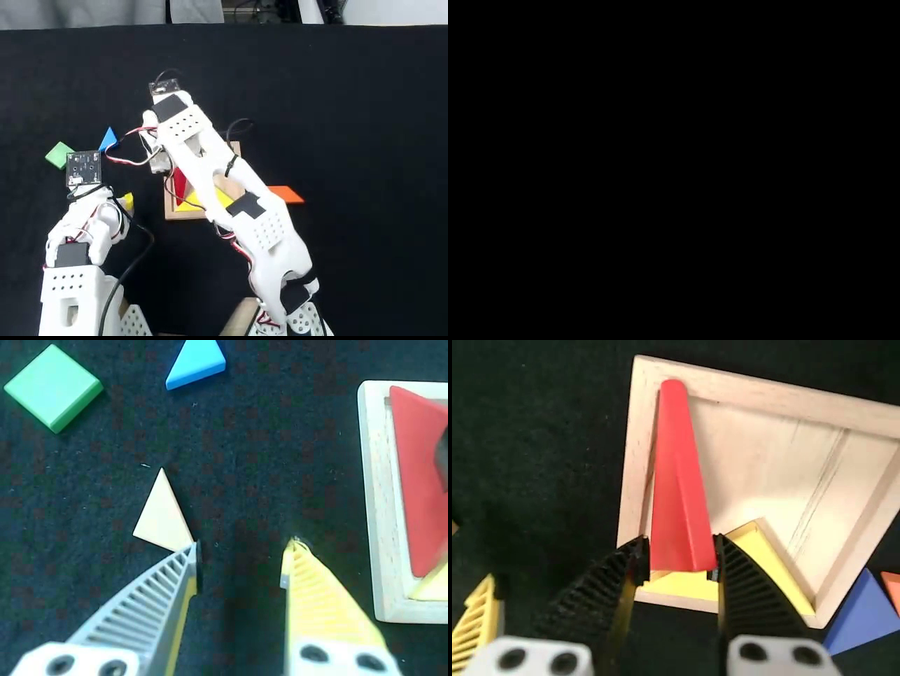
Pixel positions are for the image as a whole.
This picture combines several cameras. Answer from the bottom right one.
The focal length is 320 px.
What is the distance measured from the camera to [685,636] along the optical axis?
0.201m

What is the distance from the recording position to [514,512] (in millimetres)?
158

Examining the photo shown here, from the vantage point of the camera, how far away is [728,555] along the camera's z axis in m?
0.115

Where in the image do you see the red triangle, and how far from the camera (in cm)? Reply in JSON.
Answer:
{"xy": [675, 480], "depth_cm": 12.0}

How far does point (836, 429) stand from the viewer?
0.133 m

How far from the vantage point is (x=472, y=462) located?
0.478ft

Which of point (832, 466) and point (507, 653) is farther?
point (832, 466)

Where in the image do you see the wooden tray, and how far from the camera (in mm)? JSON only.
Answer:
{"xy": [760, 397], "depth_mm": 126}

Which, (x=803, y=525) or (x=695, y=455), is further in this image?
(x=803, y=525)

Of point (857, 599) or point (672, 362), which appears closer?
point (672, 362)

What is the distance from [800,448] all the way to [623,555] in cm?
8.7

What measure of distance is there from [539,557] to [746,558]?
114 mm

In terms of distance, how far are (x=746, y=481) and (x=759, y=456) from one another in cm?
1.3

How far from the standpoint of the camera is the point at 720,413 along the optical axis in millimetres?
131

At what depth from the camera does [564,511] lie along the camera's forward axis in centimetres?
15.8

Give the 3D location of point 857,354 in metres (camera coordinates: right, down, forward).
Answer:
(0.071, -0.056, 0.121)

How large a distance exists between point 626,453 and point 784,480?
0.237 ft

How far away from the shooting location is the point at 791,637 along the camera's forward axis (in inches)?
3.20

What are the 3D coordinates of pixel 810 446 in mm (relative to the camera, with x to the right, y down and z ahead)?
(59, -24, 137)
